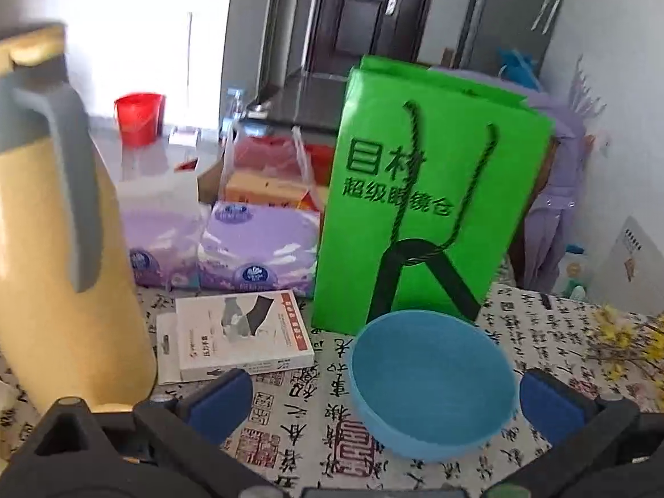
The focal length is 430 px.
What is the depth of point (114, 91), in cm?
219.6
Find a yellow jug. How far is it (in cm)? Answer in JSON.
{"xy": [36, 216], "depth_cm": 17.5}
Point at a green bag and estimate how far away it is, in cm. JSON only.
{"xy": [437, 157], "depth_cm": 33.3}
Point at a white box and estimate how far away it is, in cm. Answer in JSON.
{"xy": [254, 332], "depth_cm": 39.0}
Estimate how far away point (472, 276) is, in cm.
39.9
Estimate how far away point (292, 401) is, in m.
0.364
